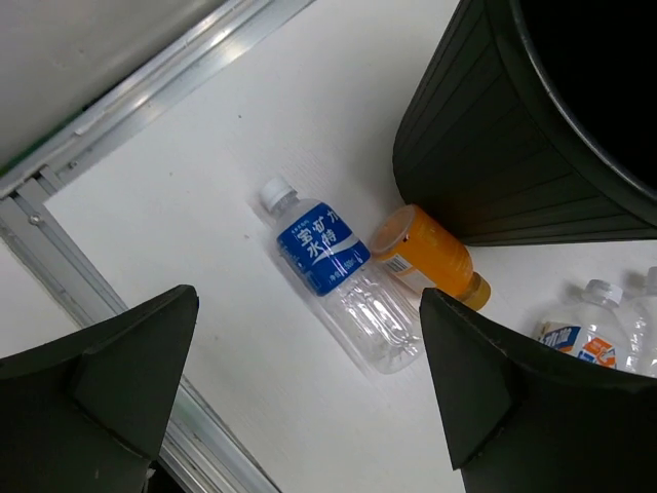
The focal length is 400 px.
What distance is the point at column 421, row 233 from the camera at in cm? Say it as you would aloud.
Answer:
thirty-five centimetres
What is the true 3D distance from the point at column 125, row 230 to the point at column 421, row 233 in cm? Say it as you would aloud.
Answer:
twenty-nine centimetres
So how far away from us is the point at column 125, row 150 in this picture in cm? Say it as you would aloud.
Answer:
forty-one centimetres
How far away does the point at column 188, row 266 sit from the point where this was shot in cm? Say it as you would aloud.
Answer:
forty centimetres
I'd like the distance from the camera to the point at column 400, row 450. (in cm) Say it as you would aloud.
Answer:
forty centimetres
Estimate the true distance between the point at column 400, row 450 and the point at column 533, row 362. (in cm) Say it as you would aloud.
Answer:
thirty-seven centimetres
